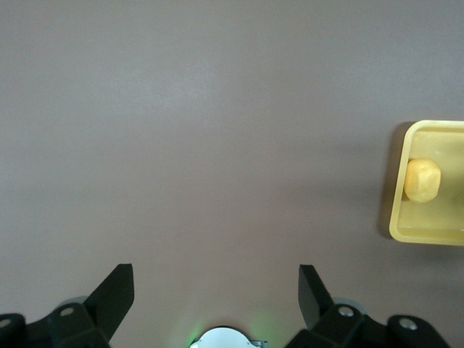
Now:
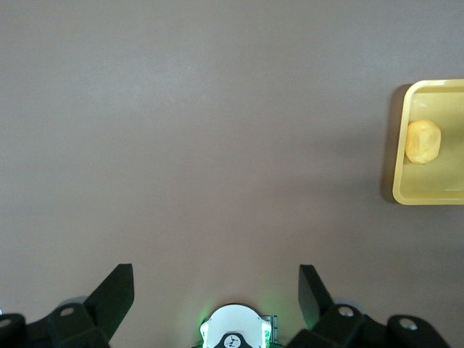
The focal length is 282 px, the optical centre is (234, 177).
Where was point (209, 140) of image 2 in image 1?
[208, 164]
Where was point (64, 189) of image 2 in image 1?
[65, 202]
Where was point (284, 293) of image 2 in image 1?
[275, 320]
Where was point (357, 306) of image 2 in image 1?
on the gripper
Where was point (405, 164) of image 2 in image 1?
[403, 201]
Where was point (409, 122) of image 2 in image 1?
[409, 160]
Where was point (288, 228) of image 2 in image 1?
[282, 256]
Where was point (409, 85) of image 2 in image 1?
[411, 123]
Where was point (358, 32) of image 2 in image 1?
[362, 68]
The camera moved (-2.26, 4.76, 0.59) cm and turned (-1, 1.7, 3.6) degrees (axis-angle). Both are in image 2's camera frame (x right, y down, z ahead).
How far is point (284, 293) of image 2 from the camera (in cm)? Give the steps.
In image 1: (275, 320)
Lens distortion: small
Corrected for the turn = (275, 320) rotated by (1, -1.7, -3.6) degrees = (275, 311)
Shift in y = 311 − 293 = 18 px
Pixels from centre = 311 − 177 = 134 px
Depth = (focal length × move down − pixels from centre × move ahead) / shift = (282 × 4.76 − 134 × 0.59) / 18 = (1342.32 − 79.06) / 18 = 1263.26 / 18 = 70.2 cm
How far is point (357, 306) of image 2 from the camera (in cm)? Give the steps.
In image 1: it moves with the camera, so can't triangulate
Depth ≈ 70.1 cm
